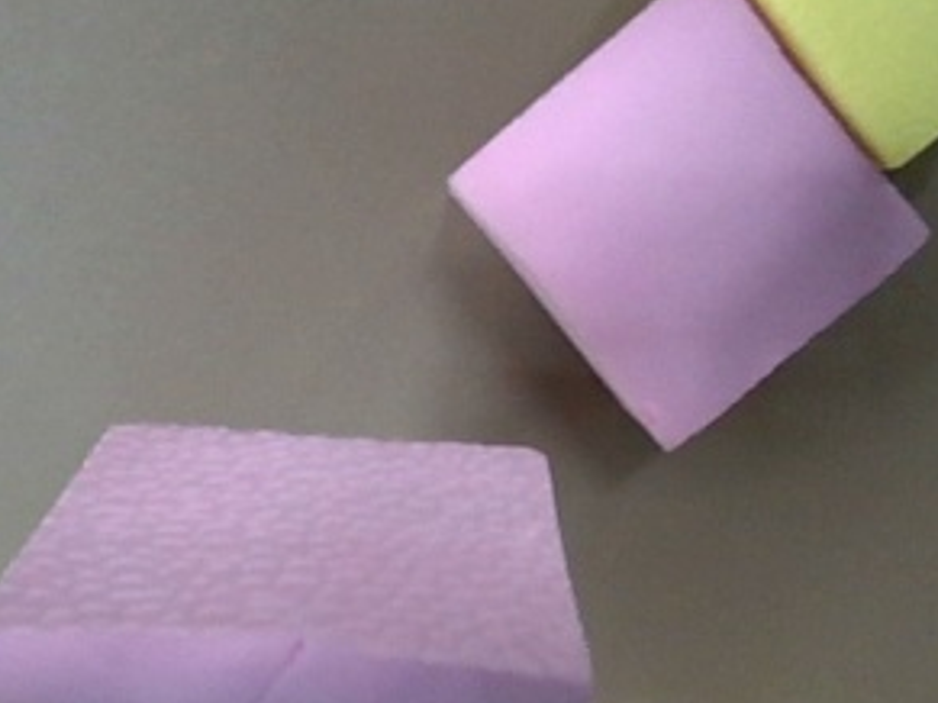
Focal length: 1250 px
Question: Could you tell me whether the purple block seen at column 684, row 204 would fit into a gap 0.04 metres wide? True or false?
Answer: false

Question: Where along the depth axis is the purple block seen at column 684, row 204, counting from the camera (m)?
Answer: about 0.220 metres

